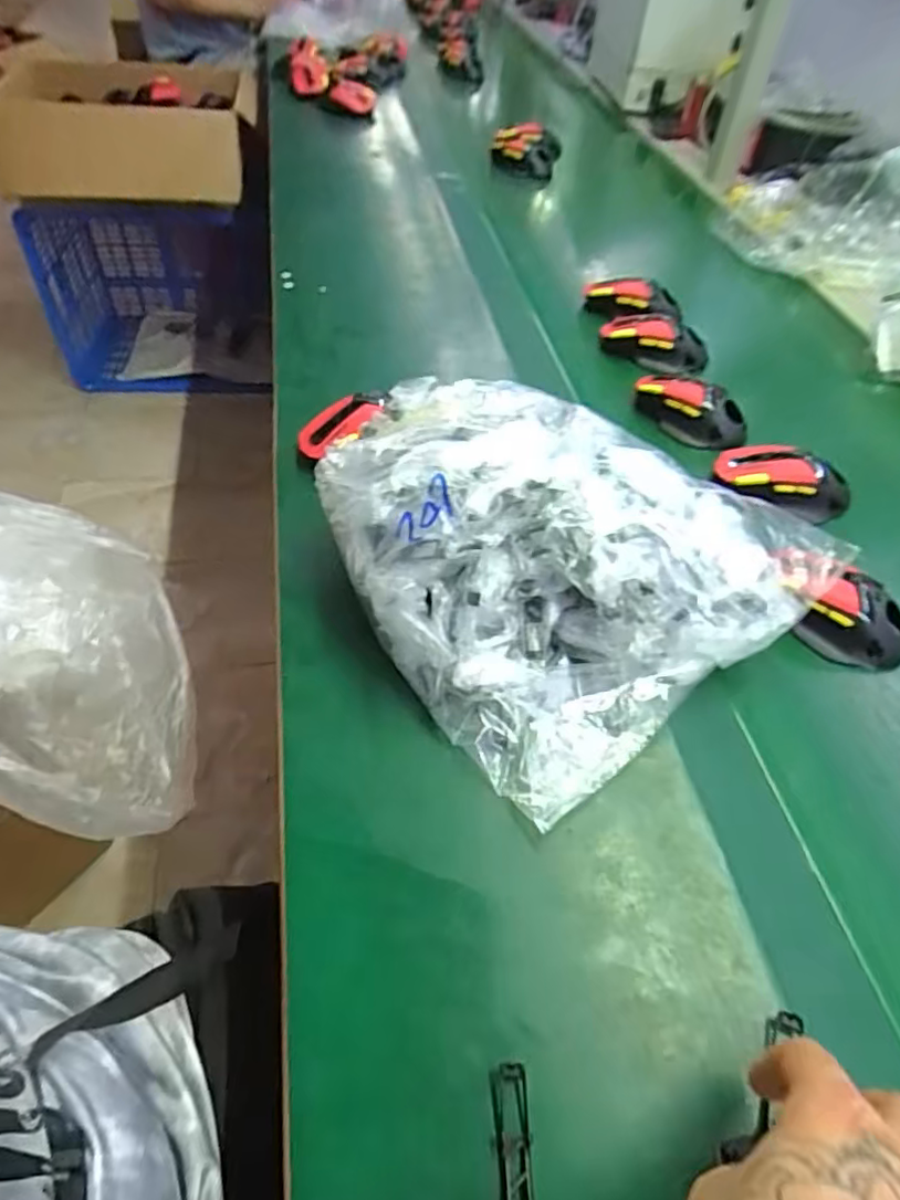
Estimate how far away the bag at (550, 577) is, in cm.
48.5
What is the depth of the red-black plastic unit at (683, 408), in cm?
64.9
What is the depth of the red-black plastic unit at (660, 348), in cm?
74.1
